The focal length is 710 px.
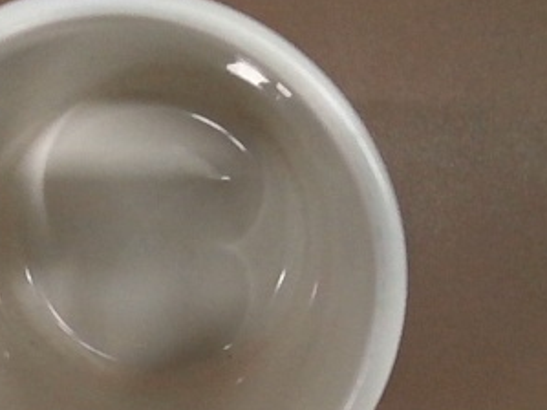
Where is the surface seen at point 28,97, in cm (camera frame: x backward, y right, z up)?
(-15.5, -5.5, 2.4)

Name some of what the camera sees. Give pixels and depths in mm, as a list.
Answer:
- mug [125, 275]: 189 mm

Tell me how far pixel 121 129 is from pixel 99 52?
0.037m

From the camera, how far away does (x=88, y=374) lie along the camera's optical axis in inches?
7.18

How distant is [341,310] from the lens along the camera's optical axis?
158mm

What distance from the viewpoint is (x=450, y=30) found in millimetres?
209

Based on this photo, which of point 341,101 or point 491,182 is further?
point 491,182

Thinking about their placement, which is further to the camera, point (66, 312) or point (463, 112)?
point (463, 112)

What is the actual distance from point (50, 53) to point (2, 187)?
0.046m

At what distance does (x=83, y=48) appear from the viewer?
145mm

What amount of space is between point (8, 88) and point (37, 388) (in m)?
0.071

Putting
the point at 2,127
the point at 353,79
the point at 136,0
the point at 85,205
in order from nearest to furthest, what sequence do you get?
the point at 136,0 < the point at 2,127 < the point at 85,205 < the point at 353,79

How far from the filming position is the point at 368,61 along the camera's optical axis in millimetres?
207

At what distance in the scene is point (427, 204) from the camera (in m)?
0.210

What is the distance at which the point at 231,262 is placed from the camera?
0.629 feet

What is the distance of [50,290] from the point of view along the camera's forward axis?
0.185 m

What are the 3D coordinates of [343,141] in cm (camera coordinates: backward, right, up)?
(-15.6, 1.4, 1.3)
